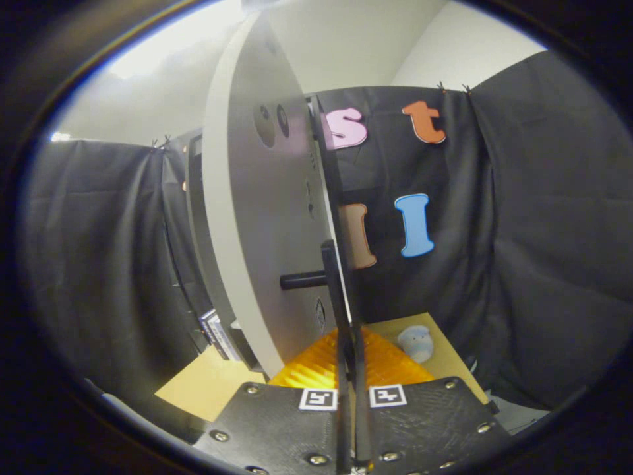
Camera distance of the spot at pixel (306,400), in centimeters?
Its depth is about 5.9 cm.
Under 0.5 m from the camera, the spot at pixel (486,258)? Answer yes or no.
No.
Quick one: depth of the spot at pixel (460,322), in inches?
I'd say 34.7 in.
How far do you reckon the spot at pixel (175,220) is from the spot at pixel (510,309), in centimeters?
Best guess: 182.7 cm.
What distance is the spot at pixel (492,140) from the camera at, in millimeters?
It's 655 mm away.
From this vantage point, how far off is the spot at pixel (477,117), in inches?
Its depth is about 27.0 in.
